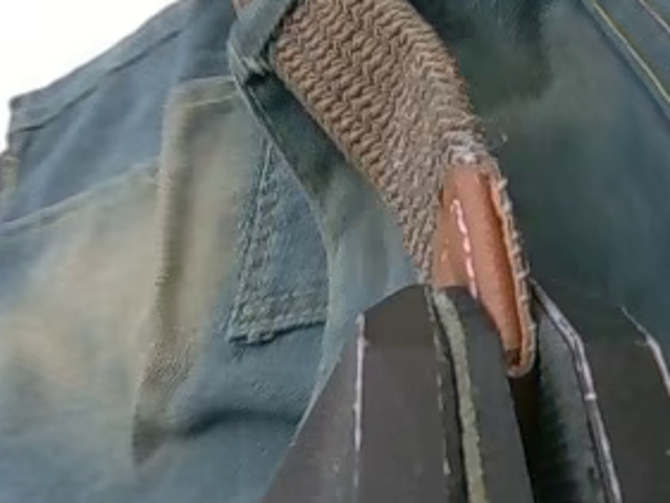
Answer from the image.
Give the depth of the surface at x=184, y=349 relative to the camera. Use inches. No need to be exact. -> 9in
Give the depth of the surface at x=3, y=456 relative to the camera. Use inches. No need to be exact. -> 10in
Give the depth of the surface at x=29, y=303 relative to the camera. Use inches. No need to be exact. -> 12in
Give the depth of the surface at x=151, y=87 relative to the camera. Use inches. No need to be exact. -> 12in
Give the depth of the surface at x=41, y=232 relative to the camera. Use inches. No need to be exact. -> 13in
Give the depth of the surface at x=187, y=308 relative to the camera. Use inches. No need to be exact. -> 9in
